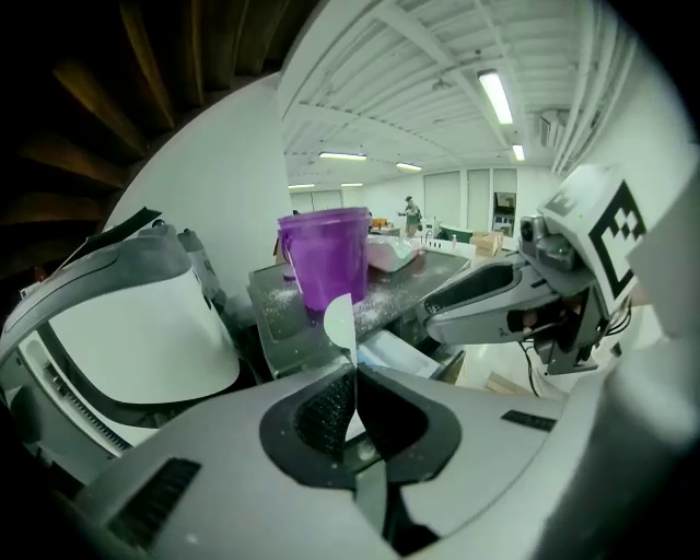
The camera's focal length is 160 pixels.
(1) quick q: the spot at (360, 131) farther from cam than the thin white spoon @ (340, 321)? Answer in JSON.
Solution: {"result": true}
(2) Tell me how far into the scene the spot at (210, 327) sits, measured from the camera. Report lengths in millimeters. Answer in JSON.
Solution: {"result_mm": 323}
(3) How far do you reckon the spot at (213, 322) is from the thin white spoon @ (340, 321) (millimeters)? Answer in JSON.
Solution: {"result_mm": 433}
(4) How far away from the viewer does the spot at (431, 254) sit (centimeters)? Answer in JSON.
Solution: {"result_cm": 55}
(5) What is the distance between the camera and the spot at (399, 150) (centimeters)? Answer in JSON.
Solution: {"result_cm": 339}
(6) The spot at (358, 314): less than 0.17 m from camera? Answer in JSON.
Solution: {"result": false}
